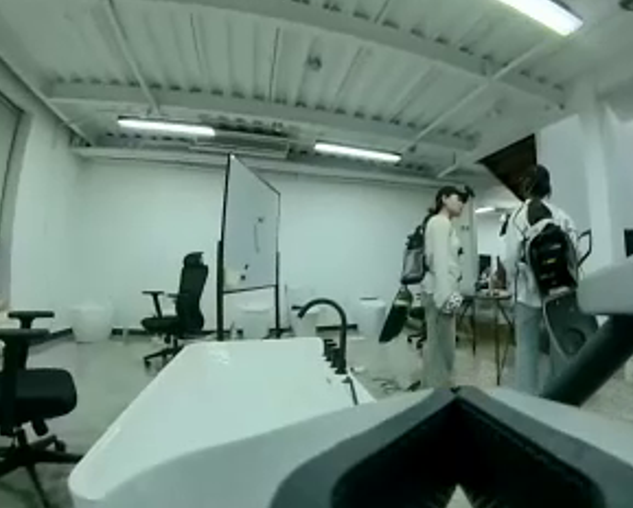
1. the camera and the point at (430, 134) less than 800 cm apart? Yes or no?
Yes
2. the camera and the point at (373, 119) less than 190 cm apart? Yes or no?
No
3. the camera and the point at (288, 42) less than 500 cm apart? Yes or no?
Yes
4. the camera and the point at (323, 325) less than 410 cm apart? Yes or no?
No
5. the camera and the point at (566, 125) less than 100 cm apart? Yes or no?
No
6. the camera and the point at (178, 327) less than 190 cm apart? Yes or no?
No
